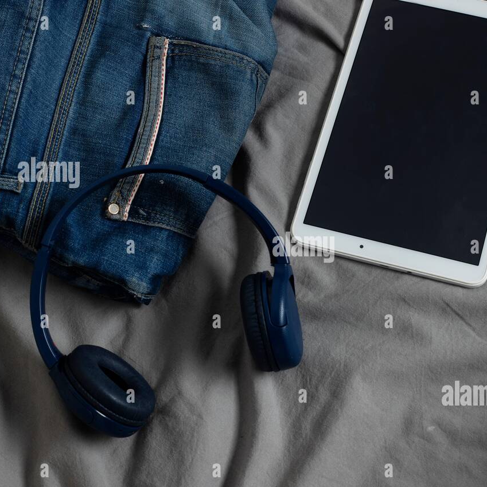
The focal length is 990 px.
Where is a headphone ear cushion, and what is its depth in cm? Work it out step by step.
Location: (256, 320)
Edge pixels: (250, 275), (263, 370)
Size in the image = sqrt((263 - 250)^2 + (370 - 275)^2) = 96 px
True size: about 6.6 cm
Depth = focal length * true size / size in the image = 990 * 6.6 / 96 = 68.1 cm
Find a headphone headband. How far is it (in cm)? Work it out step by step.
Location: (112, 178)
Edge pixels: (31, 283), (244, 195)
Size in the image = sqrt((244 - 31)^2 + (283 - 195)^2) = 230 px
True size: about 15.8 cm
Depth = focal length * true size / size in the image = 990 * 15.8 / 230 = 68.0 cm
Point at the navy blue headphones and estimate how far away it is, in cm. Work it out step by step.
Location: (114, 374)
Edge pixels: (51, 372), (291, 269)
Size in the image = sqrt((291 - 51)^2 + (372 - 269)^2) = 261 px
True size: about 17.7 cm
Depth = focal length * true size / size in the image = 990 * 17.7 / 261 = 67.1 cm
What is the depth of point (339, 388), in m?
0.721
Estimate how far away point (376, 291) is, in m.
0.746
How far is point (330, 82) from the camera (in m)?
0.811
